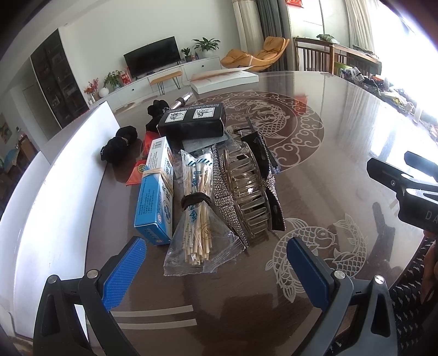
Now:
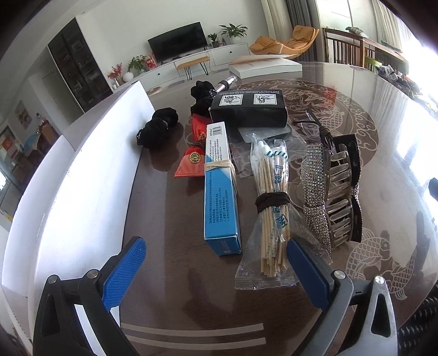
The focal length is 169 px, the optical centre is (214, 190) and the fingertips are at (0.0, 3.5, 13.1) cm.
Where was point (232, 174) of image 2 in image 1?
[163, 179]
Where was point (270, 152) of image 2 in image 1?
[192, 161]
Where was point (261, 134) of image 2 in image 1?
[200, 144]
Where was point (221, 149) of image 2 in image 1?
[157, 160]
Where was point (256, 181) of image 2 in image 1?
[184, 183]
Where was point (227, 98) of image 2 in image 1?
[172, 115]
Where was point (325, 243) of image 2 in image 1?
[237, 231]
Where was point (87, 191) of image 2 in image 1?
[59, 198]
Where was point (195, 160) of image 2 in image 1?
[142, 170]
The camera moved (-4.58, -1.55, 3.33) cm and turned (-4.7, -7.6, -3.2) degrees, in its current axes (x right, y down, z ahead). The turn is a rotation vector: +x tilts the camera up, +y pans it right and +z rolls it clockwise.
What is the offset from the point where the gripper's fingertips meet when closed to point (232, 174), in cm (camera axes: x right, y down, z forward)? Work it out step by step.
Match in image 1: (163, 179)
Lens distortion: small
Without the rotation = (163, 179) rotated by (4.7, 7.6, 3.2) degrees = (187, 163)
Disparity in x = 187 − 232 = -45 px
Pixels from centre = 187 − 214 = -27 px
Depth = (focal length × move right − pixels from centre × move ahead) / disparity = (169 × (-4.58) − (-27) × 3.33) / (-45) = (-774.02 − (-89.91)) / (-45) = -684.11 / (-45) = 15.2 cm
Right of the camera = (x − centre x) × depth / focal length = (232 − 214) × 15.2 / 169 = 1.6 cm
Down from the camera = (y − centre y) × depth / focal length = (174 − 190) × 15.2 / 169 = -1.4 cm
From the fingertips = (right, down, depth) − fingertips = (1.6, -1.4, 15.2) − (0.0, 3.5, 13.1) = (1.6, -4.9, 2.1) cm
Would closing now pinch that exact spot? no
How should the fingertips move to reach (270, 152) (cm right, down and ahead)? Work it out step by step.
Match in image 1: (192, 161)
Lens distortion: too large to triangulate
Depth by eye ≈ 14.8 cm
Right of the camera ≈ 5.2 cm
Down from the camera ≈ -3.5 cm
From the fingertips = (right, down, depth) − fingertips = (5.2, -3.5, 14.8) − (0.0, 3.5, 13.1) = (5.2, -7.0, 1.7) cm
Would closing now pinch that exact spot? no
